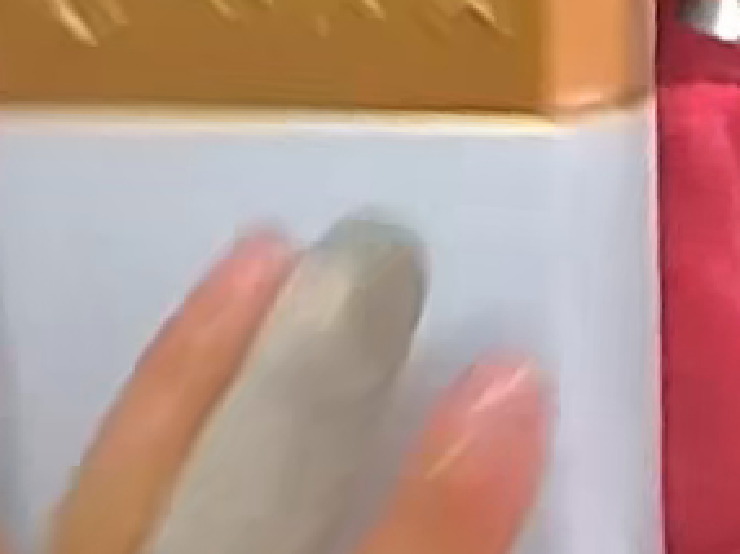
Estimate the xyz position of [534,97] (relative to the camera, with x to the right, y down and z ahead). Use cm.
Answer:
(2.4, -2.6, 25.1)

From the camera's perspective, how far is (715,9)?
0.427 m

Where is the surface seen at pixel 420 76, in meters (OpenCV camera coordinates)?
(0.007, -0.030, 0.255)

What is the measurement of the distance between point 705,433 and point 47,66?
151 millimetres

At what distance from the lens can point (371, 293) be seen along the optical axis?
0.753ft

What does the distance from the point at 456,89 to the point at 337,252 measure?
36mm

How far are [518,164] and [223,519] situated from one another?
6.8 cm

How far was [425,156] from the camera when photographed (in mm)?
258

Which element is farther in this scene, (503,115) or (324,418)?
(503,115)

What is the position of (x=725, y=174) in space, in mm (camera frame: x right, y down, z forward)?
(74, -21, 355)

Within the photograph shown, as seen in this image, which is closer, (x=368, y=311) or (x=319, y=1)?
(x=368, y=311)

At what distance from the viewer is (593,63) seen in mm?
256

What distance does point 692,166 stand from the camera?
0.349m

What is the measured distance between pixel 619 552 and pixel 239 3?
0.355 feet

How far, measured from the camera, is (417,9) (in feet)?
0.827

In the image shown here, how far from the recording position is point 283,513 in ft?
0.745

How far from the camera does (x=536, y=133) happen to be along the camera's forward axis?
0.827 ft

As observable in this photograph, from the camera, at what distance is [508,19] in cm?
24.9

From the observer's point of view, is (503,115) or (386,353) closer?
(386,353)

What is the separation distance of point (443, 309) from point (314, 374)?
3.7cm
